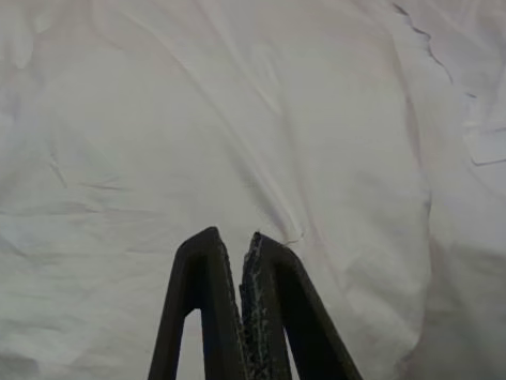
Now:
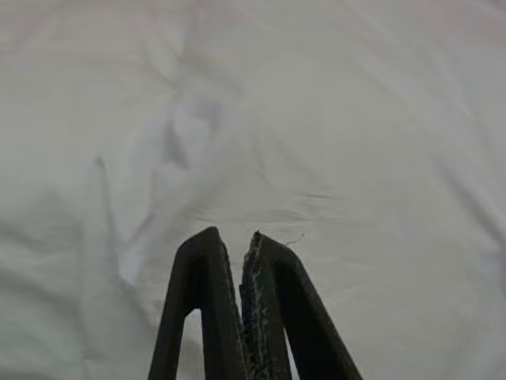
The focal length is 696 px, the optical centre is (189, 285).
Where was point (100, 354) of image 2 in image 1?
out of view
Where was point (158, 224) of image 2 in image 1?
out of view
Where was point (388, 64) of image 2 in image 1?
[206, 58]
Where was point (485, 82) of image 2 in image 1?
[298, 75]
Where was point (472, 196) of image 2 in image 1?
[260, 187]
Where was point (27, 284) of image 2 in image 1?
out of view
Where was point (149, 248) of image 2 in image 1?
out of view
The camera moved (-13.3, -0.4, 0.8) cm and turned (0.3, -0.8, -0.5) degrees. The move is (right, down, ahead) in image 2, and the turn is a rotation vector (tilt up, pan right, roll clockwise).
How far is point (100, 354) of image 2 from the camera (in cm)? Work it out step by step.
Match in image 1: out of view, so can't triangulate
Estimated depth ~ 52.1 cm
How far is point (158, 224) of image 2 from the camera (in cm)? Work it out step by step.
Match in image 1: out of view, so can't triangulate
Estimated depth ~ 48.1 cm
